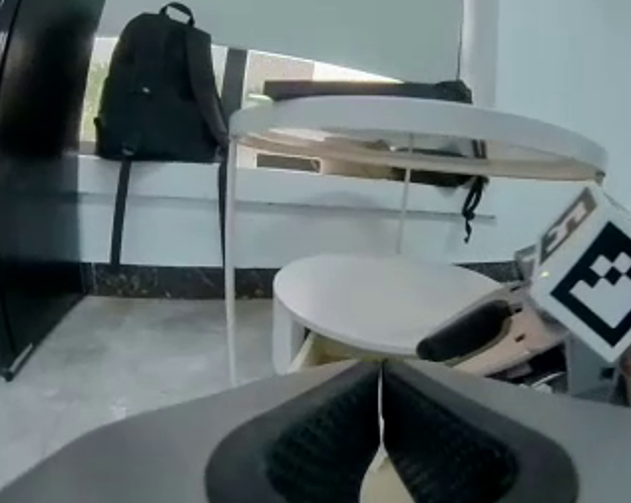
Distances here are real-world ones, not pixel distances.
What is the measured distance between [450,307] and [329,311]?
0.200m

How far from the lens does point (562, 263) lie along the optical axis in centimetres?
12.5

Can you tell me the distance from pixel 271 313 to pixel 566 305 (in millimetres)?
815

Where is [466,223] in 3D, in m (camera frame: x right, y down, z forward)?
(0.544, -0.094, 0.995)

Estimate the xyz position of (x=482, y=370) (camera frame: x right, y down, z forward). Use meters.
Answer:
(0.102, 0.080, 0.169)

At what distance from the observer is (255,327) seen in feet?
2.626

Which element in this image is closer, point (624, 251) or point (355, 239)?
point (624, 251)

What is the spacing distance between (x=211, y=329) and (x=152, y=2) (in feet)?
3.559

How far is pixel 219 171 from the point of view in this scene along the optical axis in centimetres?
82.1

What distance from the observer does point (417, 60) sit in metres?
1.056

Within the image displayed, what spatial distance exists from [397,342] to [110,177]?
2.764ft

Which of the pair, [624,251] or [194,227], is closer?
[624,251]

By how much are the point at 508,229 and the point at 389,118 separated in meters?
1.192

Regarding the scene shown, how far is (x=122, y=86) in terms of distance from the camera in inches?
26.89

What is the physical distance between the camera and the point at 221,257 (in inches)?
35.55

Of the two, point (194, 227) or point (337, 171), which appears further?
point (337, 171)

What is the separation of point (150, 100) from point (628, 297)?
3.144 ft

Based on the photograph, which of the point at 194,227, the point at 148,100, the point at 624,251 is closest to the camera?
the point at 624,251

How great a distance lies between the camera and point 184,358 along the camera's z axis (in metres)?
0.641

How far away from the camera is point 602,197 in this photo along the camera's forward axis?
0.381ft

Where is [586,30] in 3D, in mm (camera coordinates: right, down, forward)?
(1398, -1169, 928)

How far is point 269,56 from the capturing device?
98.3 centimetres

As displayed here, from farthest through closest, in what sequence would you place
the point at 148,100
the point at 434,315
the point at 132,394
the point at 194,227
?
the point at 194,227 > the point at 148,100 > the point at 132,394 > the point at 434,315
